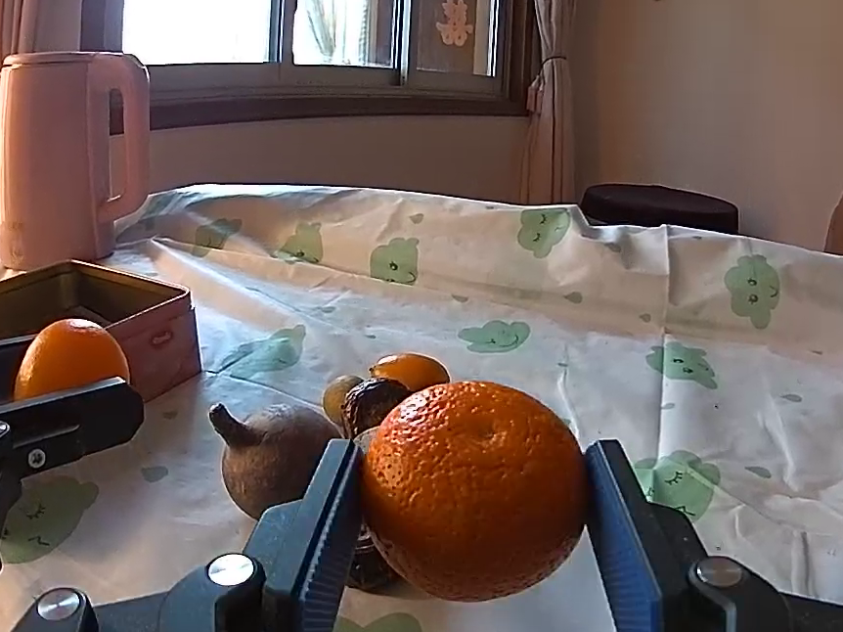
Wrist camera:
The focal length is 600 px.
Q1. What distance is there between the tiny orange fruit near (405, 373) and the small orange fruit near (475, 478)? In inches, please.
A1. I get 7.2 inches.

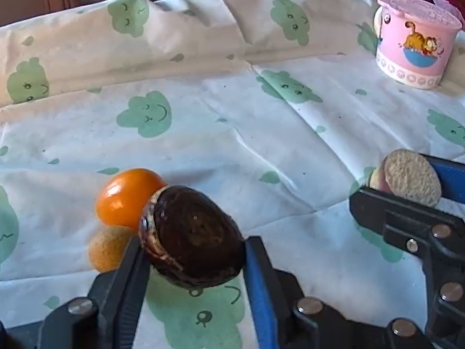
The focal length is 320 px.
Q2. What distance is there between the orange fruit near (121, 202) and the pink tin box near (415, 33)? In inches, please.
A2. I get 12.3 inches.

